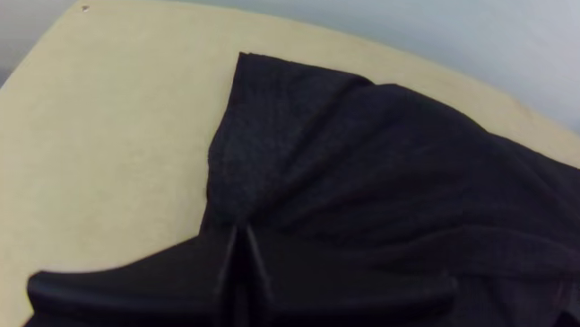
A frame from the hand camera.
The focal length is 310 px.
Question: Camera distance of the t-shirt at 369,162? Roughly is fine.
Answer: 21 centimeters

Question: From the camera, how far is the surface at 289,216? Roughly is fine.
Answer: 19 centimeters

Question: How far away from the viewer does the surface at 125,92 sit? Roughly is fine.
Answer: 21 centimeters

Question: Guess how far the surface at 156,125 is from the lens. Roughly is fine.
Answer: 21 centimeters

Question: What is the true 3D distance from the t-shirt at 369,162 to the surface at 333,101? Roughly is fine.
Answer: 5 centimeters

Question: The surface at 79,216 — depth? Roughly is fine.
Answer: 16 centimeters

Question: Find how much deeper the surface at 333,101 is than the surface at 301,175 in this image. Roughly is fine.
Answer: 3 centimeters

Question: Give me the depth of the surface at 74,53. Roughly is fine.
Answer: 23 centimeters

